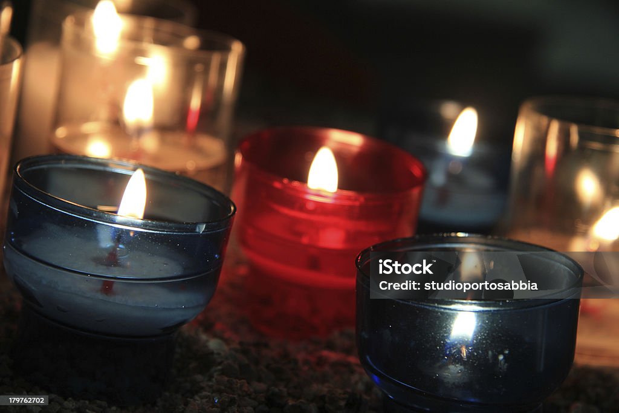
**Do you know how wide the red glass candle holder at <315, 222> is?**
5.6 cm

**how wide the blurred candle in background at <147, 92> is?**
6.5 cm

**Width of the lit candle at <109, 270> please.**
6.0 cm

**how long is the candle holder base at <92, 361> actually, not in the image**
4.0 cm

